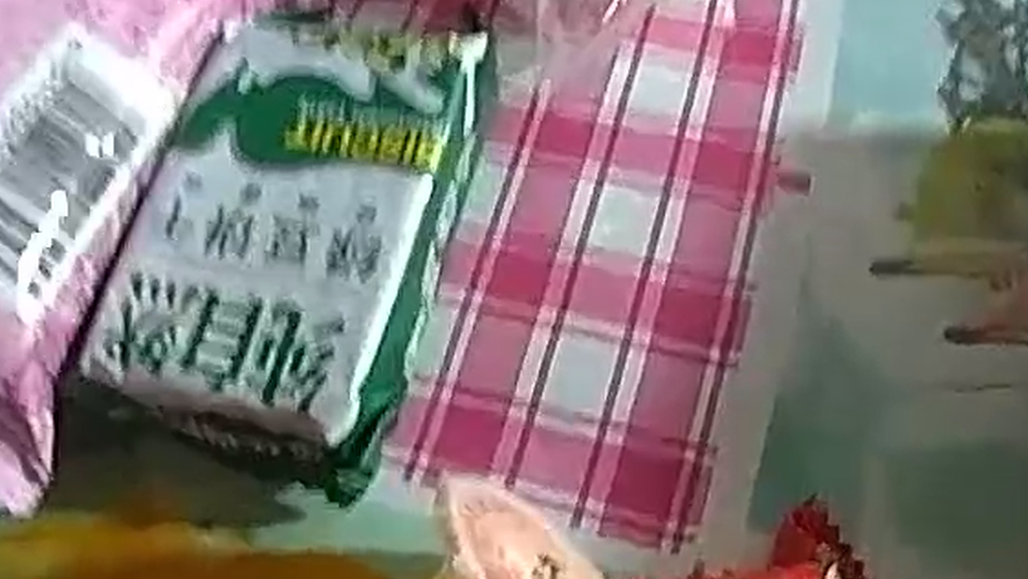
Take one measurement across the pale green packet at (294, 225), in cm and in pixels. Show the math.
True size ≈ 4.4 cm
Edges: (153, 176), (438, 276)
Apparent size = √((438 - 153)² + (276 - 176)²) = 302 px
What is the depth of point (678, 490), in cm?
15.3
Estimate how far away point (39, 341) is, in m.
0.147
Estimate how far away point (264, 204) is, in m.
0.155
